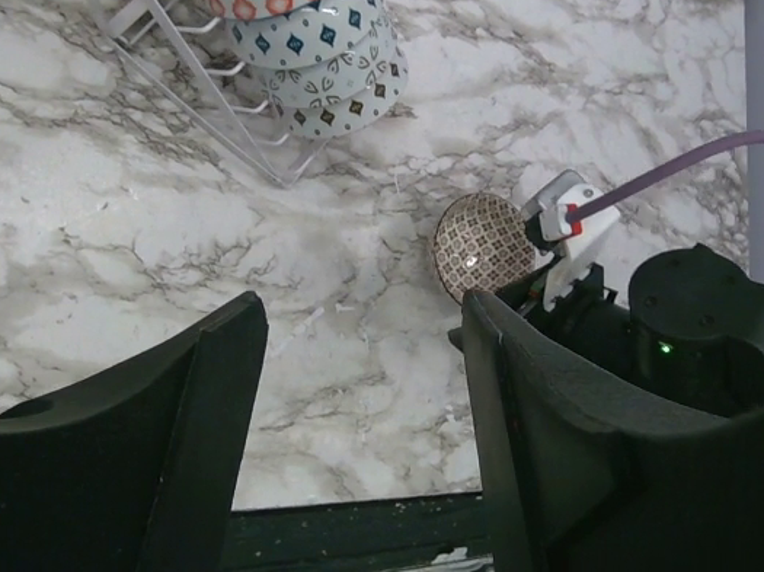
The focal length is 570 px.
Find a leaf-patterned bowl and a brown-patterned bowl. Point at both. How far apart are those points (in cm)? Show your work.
Leaf-patterned bowl: pixel (319, 85), depth ≈ 39.7 cm
Brown-patterned bowl: pixel (480, 248), depth ≈ 54.8 cm
Offset in the image plane ≈ 18.0 cm
Depth offset = 54.8 - 39.7 = 15.1 cm
Distance = √(offset in the image plane² + depth offset²) = √(18.0² + 15.1²) = 23.5 cm
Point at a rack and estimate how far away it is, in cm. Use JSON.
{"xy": [160, 12], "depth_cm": 36.3}
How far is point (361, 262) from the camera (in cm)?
54.8
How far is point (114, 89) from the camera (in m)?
0.47
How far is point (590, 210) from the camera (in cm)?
34.4
